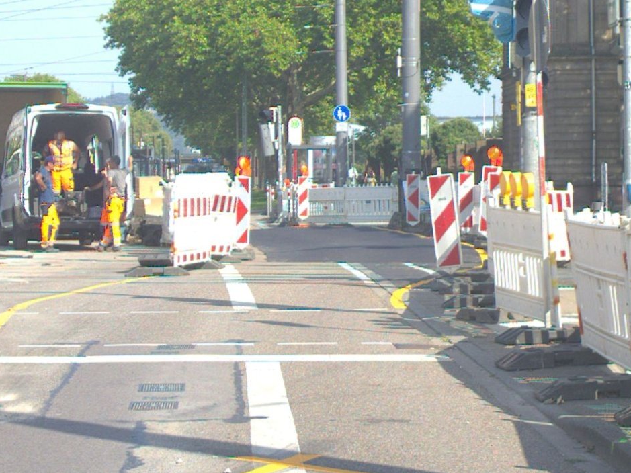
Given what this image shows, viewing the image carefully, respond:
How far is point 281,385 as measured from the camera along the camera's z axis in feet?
49.9

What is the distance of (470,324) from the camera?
20.0 m

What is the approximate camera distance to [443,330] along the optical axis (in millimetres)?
20531

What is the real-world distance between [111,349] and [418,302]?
20.5ft

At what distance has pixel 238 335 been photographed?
1936 cm

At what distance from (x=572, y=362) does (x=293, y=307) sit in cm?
674

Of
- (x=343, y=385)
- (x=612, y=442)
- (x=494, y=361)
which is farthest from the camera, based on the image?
(x=494, y=361)

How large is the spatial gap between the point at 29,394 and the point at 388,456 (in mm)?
3757

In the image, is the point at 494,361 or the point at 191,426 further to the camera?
the point at 494,361

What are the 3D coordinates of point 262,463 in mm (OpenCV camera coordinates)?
(-261, 1112, 11347)

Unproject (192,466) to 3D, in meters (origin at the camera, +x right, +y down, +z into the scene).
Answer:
(-0.60, 1.11, 11.24)

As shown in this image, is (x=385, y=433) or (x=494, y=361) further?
(x=494, y=361)

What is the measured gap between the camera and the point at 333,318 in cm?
2122

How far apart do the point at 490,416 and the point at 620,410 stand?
2.44 feet

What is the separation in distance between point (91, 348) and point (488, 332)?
3.46 meters

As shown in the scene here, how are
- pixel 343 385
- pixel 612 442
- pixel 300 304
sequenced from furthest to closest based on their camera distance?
pixel 300 304 > pixel 343 385 > pixel 612 442

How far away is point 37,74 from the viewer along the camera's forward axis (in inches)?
2078

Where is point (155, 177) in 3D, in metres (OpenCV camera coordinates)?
(-3.43, -1.26, 49.35)

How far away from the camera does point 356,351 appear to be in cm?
1759

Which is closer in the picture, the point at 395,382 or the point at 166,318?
the point at 395,382

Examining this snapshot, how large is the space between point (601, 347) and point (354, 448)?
15.4ft

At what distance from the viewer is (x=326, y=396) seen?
47.6 ft

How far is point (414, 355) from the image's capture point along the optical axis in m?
17.5
